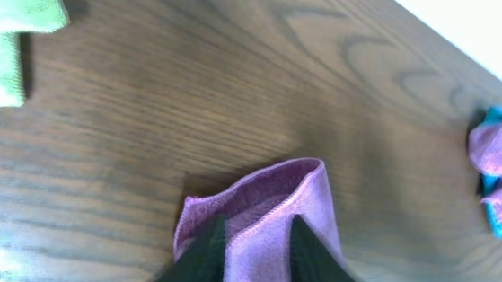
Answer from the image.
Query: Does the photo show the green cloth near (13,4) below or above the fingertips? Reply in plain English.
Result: In the photo, the green cloth near (13,4) is above the fingertips.
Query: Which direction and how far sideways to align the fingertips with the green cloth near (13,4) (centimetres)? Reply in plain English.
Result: To line the gripper up with the green cloth near (13,4), it needs to move 12.0 centimetres left.
